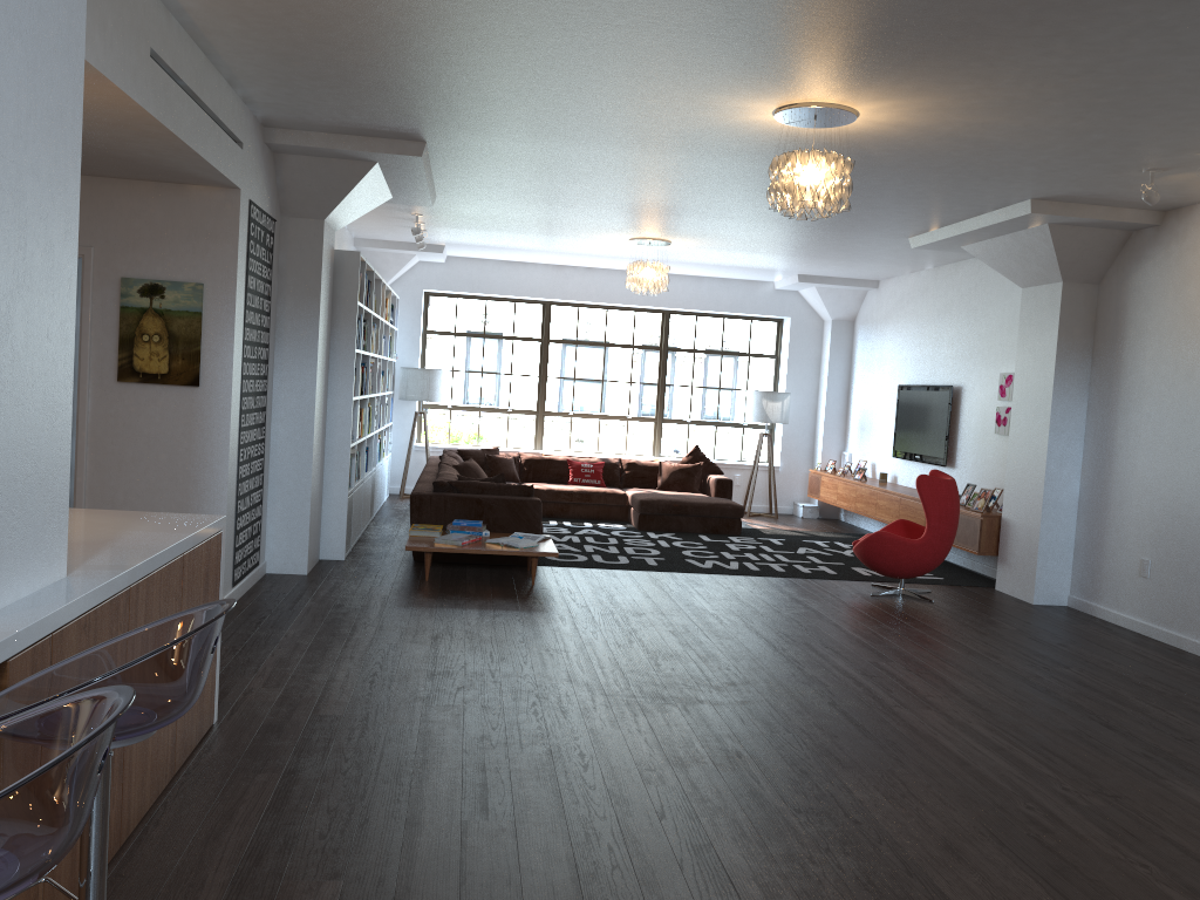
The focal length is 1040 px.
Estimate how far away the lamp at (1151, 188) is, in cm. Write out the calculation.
Edge pixels: (1147, 170), (1152, 207)
Actual size ≈ 22.2 cm
Size in the image = √((1152 − 1147)² + (207 − 170)²) = 37 px
Depth = focal length × actual size ÷ size in the image = 1040 × 22.2 ÷ 37 = 624.0 cm
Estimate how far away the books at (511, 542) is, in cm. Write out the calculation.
Edge pixels: (489, 538), (539, 543)
Actual size ≈ 38.0 cm
Size in the image = √((539 − 489)² + (543 − 538)²) = 50 px
Depth = focal length × actual size ÷ size in the image = 1040 × 38.0 ÷ 50 = 790.4 cm
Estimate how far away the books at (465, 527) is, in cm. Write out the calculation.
Edge pixels: (448, 527), (487, 529)
Actual size ≈ 30.8 cm
Size in the image = √((487 − 448)² + (529 − 527)²) = 39 px
Depth = focal length × actual size ÷ size in the image = 1040 × 30.8 ÷ 39 = 821.3 cm
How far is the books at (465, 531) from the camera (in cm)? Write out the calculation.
Edge pixels: (446, 529), (490, 531)
Actual size ≈ 34.4 cm
Size in the image = √((490 − 446)² + (531 − 529)²) = 44 px
Depth = focal length × actual size ÷ size in the image = 1040 × 34.4 ÷ 44 = 813.1 cm
